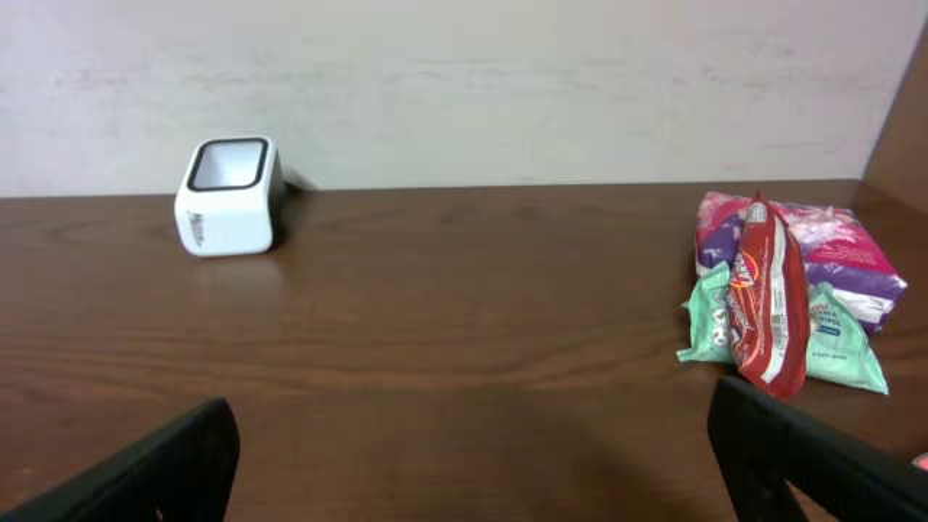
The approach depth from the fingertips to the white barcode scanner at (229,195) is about 35.6 cm.
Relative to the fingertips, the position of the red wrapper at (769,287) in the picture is higher.
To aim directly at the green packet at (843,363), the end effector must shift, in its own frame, down.
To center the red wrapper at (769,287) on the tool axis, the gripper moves 20.2 cm right and 7.3 cm down.
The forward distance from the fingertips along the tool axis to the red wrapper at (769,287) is 20.0 cm.
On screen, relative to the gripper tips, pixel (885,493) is lower.
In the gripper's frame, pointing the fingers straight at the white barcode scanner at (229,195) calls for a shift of 22.1 cm left and 5.8 cm down.
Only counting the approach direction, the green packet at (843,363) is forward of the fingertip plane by 17.9 cm.
